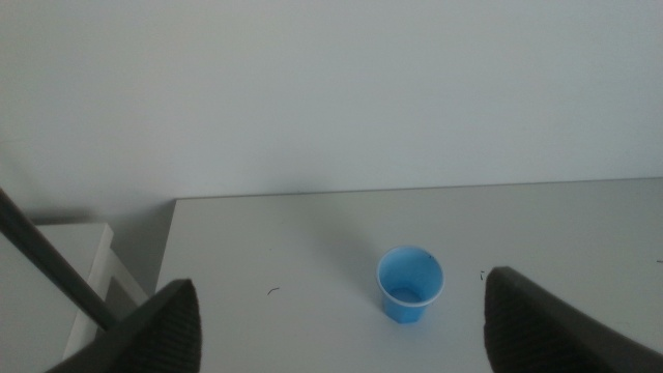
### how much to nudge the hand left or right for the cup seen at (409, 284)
0.088 meters to the right.

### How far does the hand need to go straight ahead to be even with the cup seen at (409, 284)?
0.369 meters.

